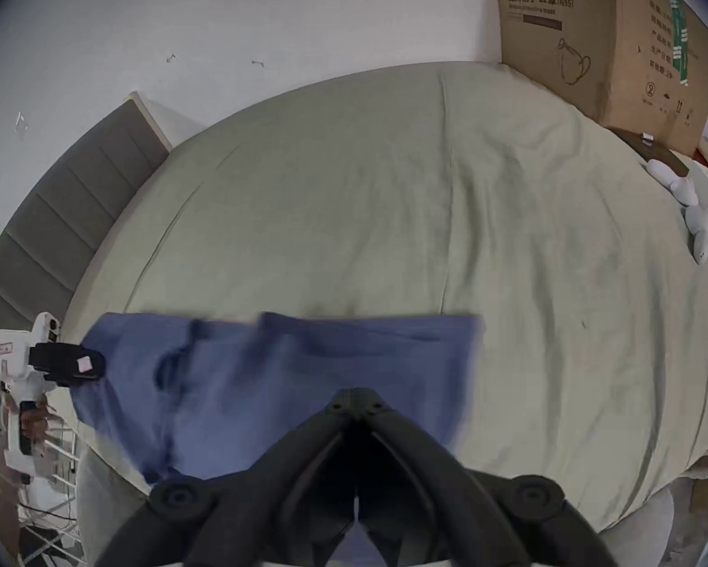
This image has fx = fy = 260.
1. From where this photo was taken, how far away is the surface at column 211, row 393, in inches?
About 7.6 inches
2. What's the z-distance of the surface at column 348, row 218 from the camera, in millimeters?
About 284 millimeters
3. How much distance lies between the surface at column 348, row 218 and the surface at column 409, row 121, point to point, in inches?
About 10.3 inches
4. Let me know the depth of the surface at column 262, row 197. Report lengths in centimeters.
About 35.9 centimeters
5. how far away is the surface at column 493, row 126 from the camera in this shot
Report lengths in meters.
About 0.335 meters
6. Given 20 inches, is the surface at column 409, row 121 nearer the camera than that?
Yes
